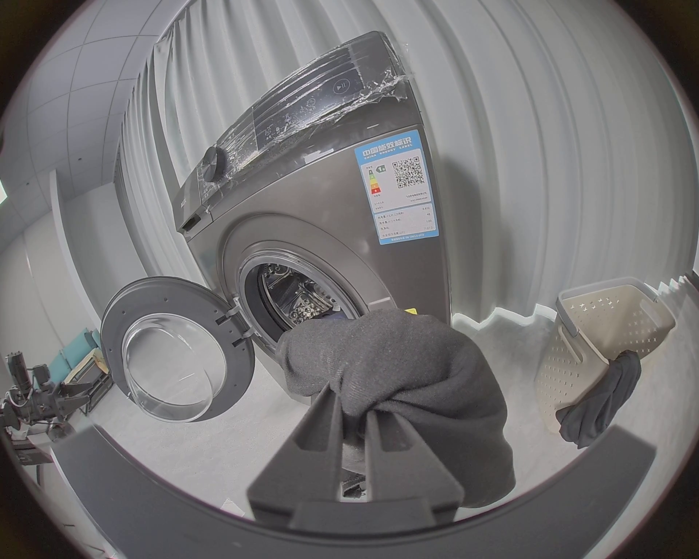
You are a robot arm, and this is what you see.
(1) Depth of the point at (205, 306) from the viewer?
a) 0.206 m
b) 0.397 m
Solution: b)
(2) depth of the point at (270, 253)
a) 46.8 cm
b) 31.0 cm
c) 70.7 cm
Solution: b)
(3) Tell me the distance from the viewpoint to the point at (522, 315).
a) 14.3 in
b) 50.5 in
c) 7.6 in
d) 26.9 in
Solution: d)
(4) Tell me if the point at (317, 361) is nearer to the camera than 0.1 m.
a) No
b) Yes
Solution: b)
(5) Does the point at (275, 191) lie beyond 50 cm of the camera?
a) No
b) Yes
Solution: a)
